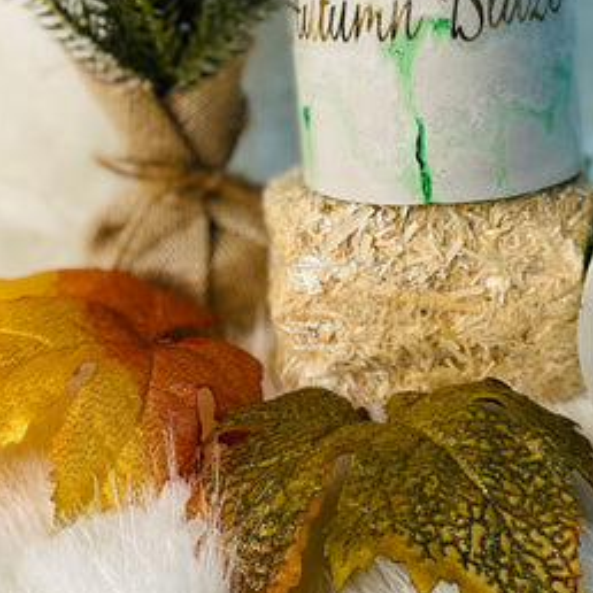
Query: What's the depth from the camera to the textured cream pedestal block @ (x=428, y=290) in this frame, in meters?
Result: 0.516
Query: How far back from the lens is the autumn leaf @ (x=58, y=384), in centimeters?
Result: 48.4
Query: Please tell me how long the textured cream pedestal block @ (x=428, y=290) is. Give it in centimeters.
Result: 8.3
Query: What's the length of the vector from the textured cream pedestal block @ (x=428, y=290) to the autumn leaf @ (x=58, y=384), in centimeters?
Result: 10.0
